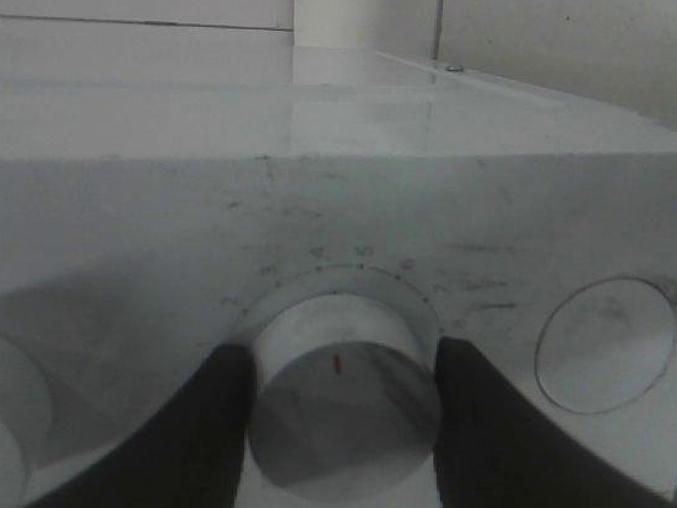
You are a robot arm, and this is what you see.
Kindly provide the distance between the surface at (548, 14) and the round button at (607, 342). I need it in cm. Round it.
16 centimetres.
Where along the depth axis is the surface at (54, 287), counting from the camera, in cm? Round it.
11 centimetres.
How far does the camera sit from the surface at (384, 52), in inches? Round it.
18 inches.
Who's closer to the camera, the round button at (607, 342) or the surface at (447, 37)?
The round button at (607, 342).
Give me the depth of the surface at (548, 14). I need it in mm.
248 millimetres.
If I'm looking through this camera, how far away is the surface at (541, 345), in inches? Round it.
5 inches.
